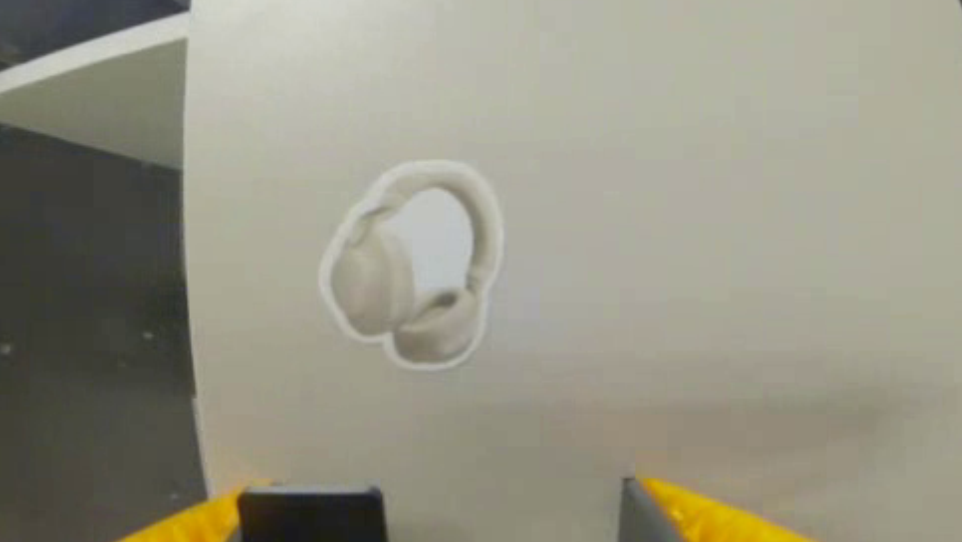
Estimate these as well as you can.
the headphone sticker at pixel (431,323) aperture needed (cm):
4.4
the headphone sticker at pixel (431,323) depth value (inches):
6.4
